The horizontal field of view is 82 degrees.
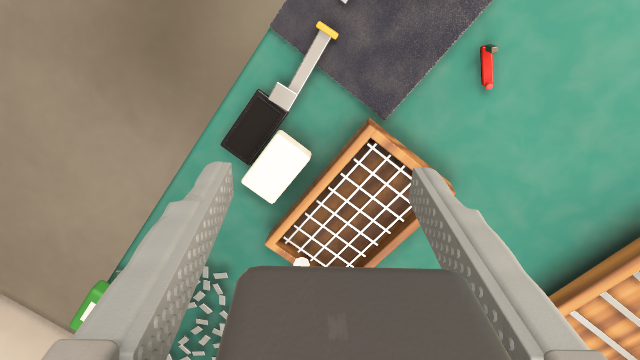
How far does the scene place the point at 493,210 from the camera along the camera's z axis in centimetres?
56.1

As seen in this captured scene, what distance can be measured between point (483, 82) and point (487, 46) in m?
0.049

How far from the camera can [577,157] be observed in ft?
1.680

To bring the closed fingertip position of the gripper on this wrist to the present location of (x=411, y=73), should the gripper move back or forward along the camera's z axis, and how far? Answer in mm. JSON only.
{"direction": "forward", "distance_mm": 314}

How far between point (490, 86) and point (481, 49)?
0.156ft

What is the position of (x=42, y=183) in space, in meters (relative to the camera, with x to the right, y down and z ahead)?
(-1.150, 0.014, 1.531)

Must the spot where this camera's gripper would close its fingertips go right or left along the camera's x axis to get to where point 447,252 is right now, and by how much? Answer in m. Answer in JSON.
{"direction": "right", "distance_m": 0.041}

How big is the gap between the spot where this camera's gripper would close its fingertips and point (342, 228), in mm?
417

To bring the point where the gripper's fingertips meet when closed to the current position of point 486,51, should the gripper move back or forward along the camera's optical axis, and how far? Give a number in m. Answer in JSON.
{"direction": "forward", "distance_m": 0.284}

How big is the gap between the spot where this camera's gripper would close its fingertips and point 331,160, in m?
0.390

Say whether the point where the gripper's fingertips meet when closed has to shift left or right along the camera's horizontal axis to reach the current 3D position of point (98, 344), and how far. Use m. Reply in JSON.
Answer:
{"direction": "left", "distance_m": 0.044}

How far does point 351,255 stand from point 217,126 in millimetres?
299

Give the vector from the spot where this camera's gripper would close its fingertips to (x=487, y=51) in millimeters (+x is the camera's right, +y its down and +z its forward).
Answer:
(201, -156, 278)

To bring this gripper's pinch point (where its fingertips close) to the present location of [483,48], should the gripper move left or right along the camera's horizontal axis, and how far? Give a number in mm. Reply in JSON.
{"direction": "right", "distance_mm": 202}

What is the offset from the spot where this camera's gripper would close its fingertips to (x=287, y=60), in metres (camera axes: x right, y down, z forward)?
(-0.045, -0.163, 0.333)

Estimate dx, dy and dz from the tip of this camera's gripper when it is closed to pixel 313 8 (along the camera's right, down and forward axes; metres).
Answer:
(-0.009, -0.215, 0.294)

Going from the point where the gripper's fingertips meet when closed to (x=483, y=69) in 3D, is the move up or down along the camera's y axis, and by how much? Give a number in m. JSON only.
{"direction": "up", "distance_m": 0.141}

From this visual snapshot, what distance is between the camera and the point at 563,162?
1.697ft

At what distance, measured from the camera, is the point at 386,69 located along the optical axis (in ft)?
1.587

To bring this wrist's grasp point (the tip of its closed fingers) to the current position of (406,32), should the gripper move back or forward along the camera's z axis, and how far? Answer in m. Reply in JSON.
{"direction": "forward", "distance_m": 0.293}
